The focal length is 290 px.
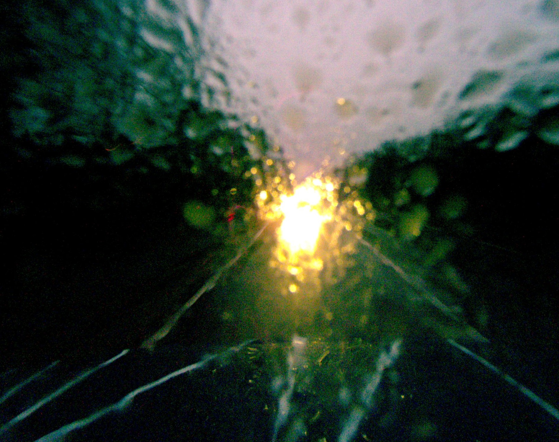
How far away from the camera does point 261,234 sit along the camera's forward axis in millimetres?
11420

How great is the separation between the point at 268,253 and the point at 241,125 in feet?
157

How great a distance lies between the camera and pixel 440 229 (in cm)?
1161

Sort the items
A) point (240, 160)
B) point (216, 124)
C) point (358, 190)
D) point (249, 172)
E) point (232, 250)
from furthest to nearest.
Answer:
point (358, 190)
point (249, 172)
point (240, 160)
point (216, 124)
point (232, 250)

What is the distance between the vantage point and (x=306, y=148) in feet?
8.57

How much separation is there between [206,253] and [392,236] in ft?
19.4

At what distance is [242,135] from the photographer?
155 feet

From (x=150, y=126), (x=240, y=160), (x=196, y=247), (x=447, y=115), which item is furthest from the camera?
(x=240, y=160)

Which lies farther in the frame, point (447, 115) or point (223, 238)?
point (447, 115)

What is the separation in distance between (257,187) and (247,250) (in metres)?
57.2

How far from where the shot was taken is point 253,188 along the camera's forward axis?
2574 inches

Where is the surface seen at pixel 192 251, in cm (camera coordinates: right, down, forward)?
(-273, 92, 961)

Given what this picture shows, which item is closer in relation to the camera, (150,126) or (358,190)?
(150,126)

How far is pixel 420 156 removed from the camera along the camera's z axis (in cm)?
3169

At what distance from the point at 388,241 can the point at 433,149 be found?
24.3 m

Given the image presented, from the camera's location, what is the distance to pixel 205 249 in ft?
30.0

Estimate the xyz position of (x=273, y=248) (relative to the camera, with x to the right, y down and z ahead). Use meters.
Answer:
(-0.16, 0.79, 8.71)

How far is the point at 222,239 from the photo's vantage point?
11249 mm

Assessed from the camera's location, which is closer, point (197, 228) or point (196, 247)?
point (196, 247)

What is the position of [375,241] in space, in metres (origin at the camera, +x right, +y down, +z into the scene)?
(3.03, 0.64, 9.10)

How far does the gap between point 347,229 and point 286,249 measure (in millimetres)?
4340

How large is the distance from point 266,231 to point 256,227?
1.78 metres

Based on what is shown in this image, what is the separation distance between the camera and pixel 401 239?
362 inches
